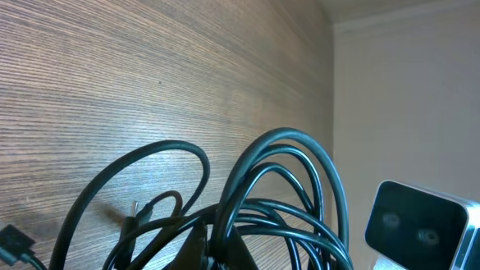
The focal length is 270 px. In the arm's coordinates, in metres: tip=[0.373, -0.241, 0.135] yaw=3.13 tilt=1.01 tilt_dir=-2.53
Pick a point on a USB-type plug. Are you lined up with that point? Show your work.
USB-type plug: at (3, 240)
Where the gripper would land, going straight down: (48, 197)
Gap right in the image ≈ -0.025 m
Gap up in the image ≈ -0.023 m
Image right, in the arm's axes = (cos(yaw), sin(yaw)) = (cos(3.13), sin(3.13)) = (-1.000, 0.012)
Image up, in the arm's axes = (-sin(yaw), cos(yaw)) = (-0.012, -1.000)
Move = gap right · image right + gap up · image up = -0.025 · (-1.000, 0.012) + (-0.023) · (-0.012, -1.000) = (0.025, 0.023) m
Target = tip + move = (0.373, -0.241) + (0.025, 0.023) = (0.398, -0.218) m
Distance to move = √(0.025² + 0.023²) = 0.034 m
Lined up (within 0.02 m)? 0.034 ≥ 0.02, so no
